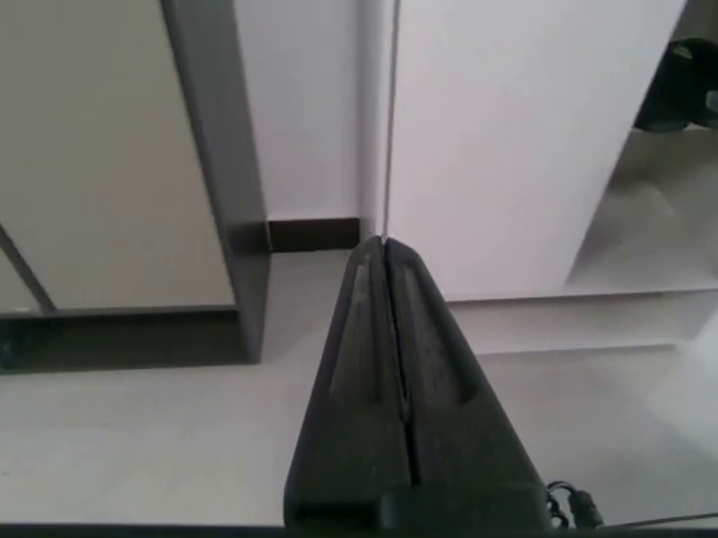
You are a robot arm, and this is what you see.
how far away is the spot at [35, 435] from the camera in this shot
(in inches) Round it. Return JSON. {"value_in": 24}
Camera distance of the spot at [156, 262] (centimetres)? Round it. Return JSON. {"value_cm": 53}
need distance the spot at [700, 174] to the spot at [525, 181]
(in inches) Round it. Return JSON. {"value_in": 13}
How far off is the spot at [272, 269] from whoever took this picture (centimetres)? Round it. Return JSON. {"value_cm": 81}
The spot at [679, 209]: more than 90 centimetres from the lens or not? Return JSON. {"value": false}
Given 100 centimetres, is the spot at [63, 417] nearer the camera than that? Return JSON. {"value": true}
